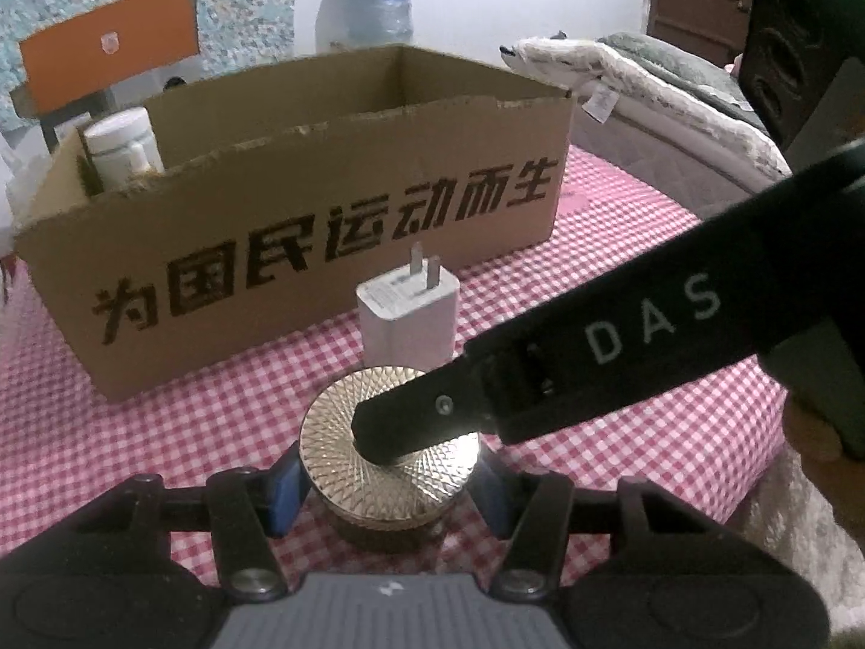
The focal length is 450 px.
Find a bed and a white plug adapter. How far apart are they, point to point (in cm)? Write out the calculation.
Bed: at (668, 95), depth ~ 51.3 cm
White plug adapter: at (407, 318), depth ~ 19.3 cm
Offset in the image plane ~ 55.3 cm
Depth offset = 51.3 - 19.3 = 32.0 cm
Straight-line distance = sqrt(offset in the image plane**2 + depth offset**2) = sqrt(55.3**2 + 32.0**2) = 63.9 cm
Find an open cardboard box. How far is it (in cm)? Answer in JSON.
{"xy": [295, 245], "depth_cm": 21.2}
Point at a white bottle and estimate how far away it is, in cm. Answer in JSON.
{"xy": [122, 145], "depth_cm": 25.7}
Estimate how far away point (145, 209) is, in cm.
16.1
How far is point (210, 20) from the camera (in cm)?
128.2
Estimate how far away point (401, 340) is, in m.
0.20
